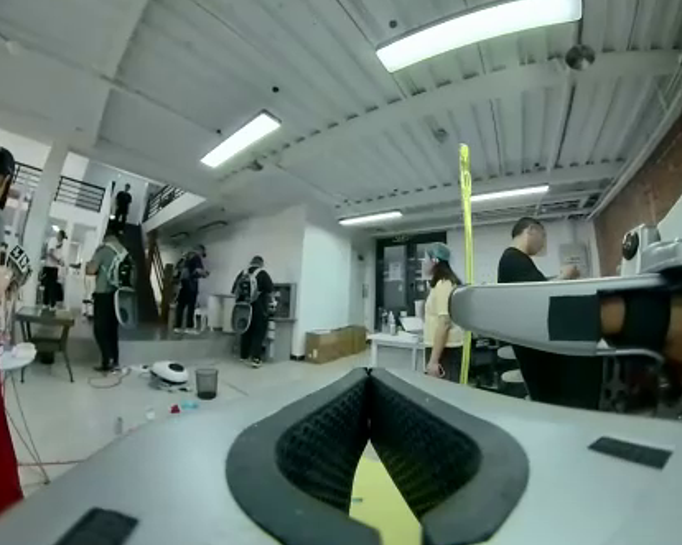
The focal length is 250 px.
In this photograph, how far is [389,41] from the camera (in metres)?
1.113

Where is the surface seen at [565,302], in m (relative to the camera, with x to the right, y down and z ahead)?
(0.111, 0.018, 0.096)

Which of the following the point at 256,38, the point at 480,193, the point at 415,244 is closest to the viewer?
the point at 256,38

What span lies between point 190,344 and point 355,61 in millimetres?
4507

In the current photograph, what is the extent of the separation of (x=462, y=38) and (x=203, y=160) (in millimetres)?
2736

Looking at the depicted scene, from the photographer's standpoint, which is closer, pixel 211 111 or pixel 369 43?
pixel 369 43

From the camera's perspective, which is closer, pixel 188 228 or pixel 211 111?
pixel 211 111

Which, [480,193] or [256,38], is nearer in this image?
[256,38]

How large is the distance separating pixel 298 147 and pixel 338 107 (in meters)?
0.813

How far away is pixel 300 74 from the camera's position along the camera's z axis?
1.799 metres

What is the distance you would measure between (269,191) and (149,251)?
181.70 inches

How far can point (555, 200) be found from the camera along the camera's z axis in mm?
3407

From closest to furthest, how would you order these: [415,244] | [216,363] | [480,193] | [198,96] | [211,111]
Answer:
[198,96] < [211,111] < [480,193] < [216,363] < [415,244]

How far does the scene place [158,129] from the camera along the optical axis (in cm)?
247.3

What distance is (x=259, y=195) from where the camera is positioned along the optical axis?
14.685ft

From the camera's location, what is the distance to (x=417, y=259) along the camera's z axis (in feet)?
17.983

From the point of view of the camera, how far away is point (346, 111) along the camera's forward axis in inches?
89.19

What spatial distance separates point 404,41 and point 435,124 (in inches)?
56.82

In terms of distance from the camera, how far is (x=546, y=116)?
182.6 cm

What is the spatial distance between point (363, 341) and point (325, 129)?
4384mm

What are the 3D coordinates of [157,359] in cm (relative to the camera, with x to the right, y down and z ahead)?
(-280.8, 137.1, 332.7)

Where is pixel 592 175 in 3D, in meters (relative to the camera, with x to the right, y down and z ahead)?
(3.755, -1.389, 2.469)

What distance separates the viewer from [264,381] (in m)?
3.269
